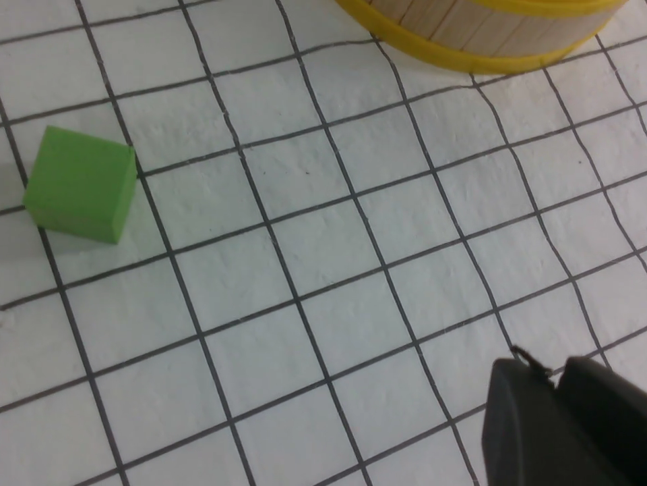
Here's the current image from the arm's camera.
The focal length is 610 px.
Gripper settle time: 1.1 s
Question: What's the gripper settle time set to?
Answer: The gripper settle time is 1.1 s.

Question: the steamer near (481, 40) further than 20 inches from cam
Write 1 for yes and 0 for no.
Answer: 0

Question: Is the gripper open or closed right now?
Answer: Can't tell from this view

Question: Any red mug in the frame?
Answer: No

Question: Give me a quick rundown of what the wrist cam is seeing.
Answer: A green block sits on a white surface with a black grid pattern, over on the left. A round, wood-toned object with yellow rims is partly visible at the top edge. Dark gripper parts show in the bottom right corner.

